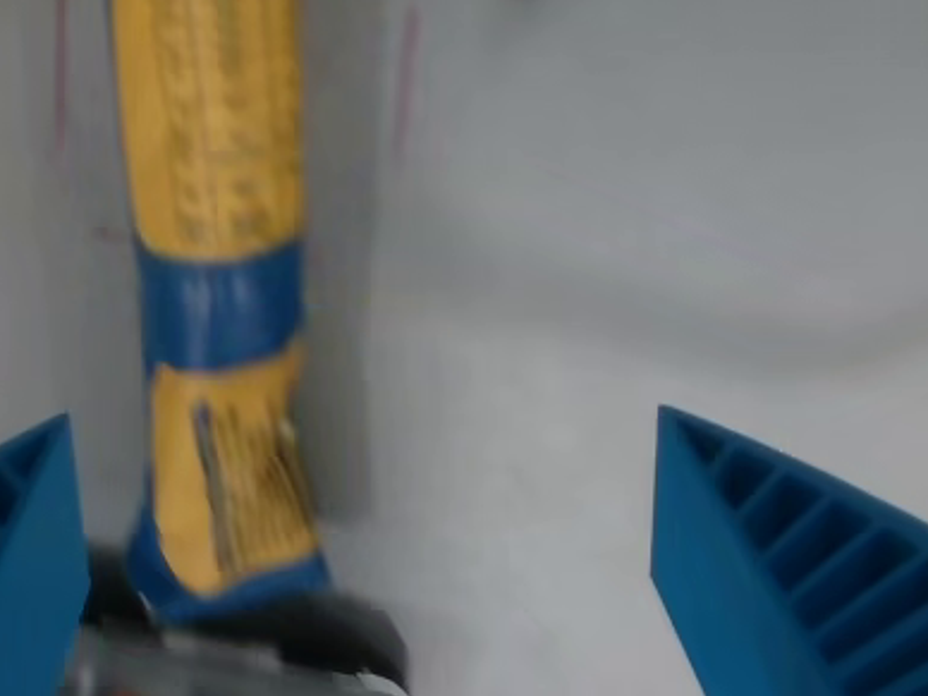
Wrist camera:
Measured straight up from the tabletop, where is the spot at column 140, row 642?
around 1.6 cm
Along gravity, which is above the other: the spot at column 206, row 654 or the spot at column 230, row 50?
the spot at column 230, row 50
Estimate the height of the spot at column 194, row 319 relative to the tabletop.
around 3.4 cm
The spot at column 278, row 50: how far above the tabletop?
around 3.2 cm
